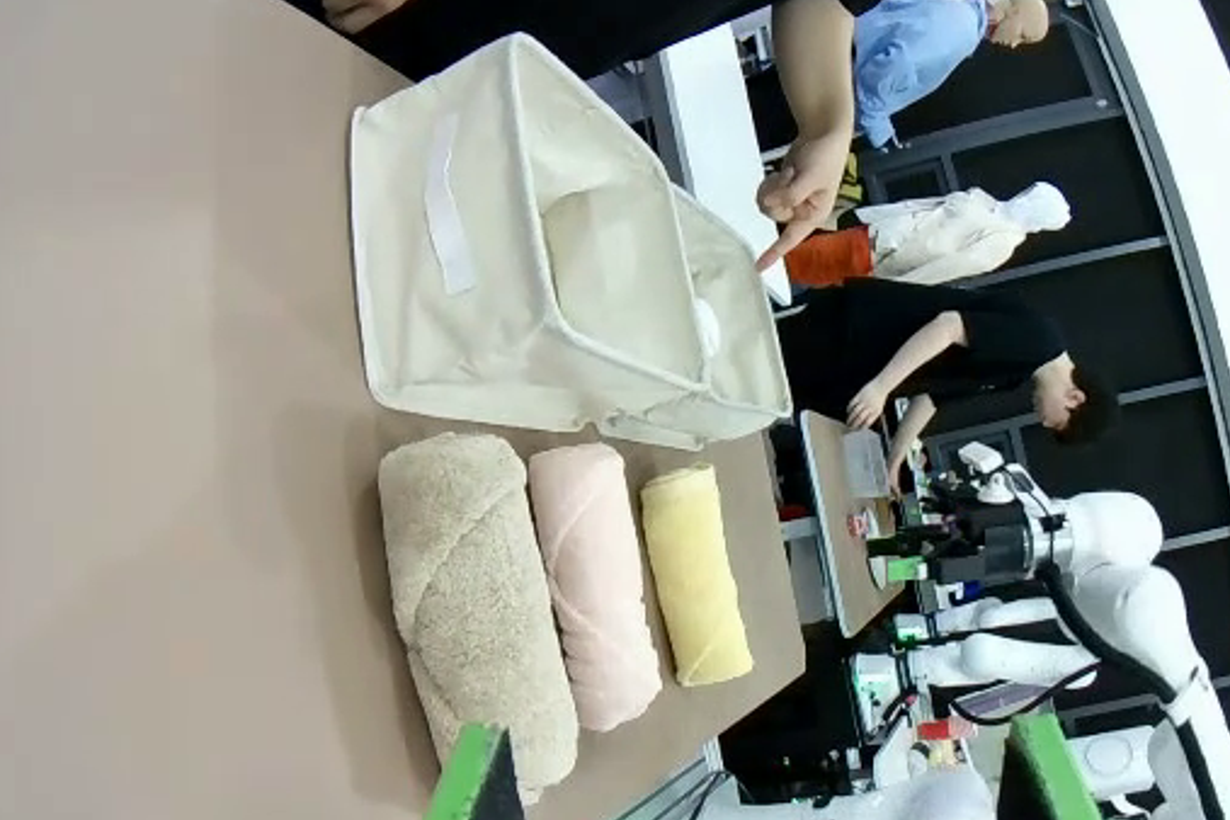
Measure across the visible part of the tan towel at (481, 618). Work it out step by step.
Actual size ≈ 8.9 cm
Opposite edges: (400, 635), (550, 604)
Size in the image = sqrt((550 - 400)^2 + (635 - 604)^2) = 153 px
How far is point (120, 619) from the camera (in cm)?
30.8
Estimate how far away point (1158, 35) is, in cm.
366.5
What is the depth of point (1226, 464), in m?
3.82
